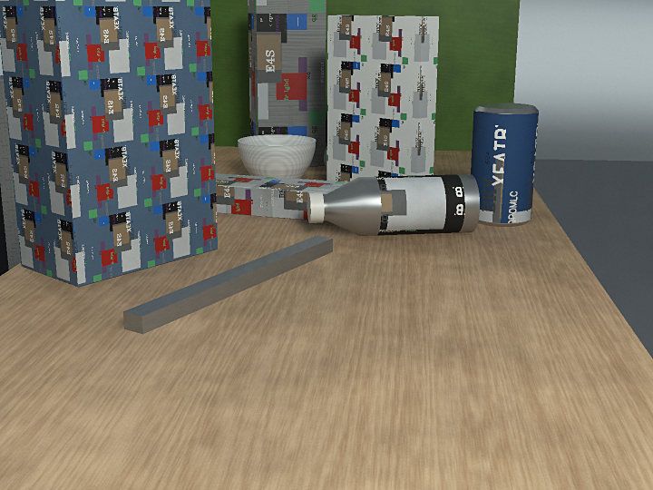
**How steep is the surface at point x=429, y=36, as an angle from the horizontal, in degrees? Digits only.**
90

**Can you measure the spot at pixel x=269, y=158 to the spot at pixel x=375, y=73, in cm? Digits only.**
18.1

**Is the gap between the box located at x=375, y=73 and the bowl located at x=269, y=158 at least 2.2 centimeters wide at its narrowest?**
Yes.

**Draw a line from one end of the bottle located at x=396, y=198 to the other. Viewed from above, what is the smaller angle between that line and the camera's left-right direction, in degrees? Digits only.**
8

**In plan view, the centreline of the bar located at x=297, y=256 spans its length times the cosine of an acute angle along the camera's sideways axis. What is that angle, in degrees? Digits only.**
58

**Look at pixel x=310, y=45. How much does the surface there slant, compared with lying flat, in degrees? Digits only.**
90

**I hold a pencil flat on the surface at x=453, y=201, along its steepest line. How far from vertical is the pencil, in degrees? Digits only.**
17

